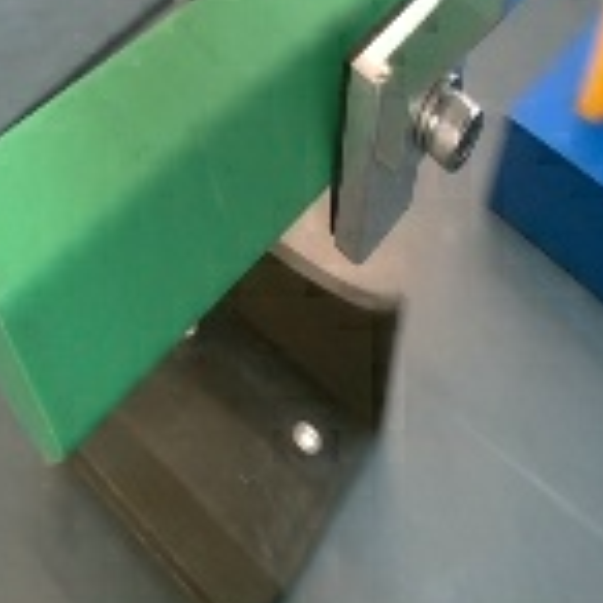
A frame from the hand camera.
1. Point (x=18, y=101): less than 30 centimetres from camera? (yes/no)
no
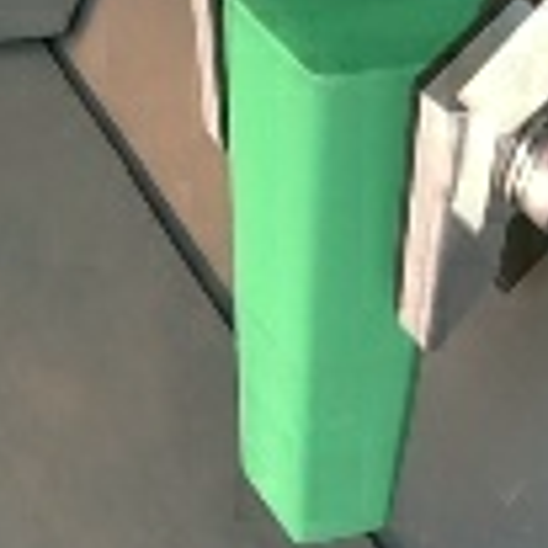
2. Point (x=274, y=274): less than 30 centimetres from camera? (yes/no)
yes
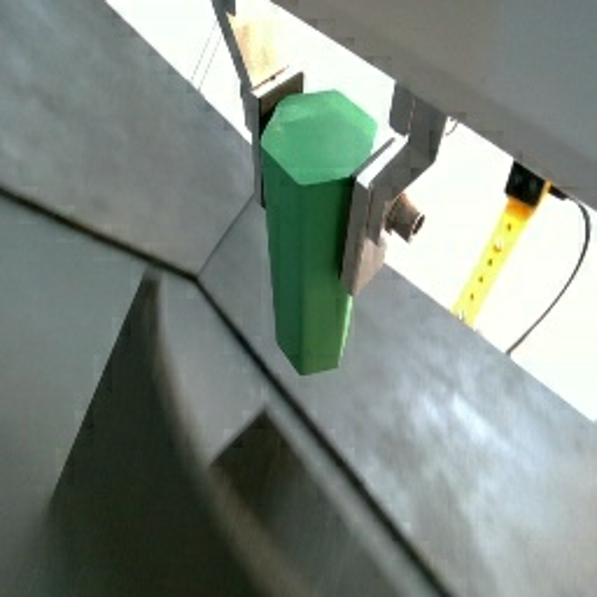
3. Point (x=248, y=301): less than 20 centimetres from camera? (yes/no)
no
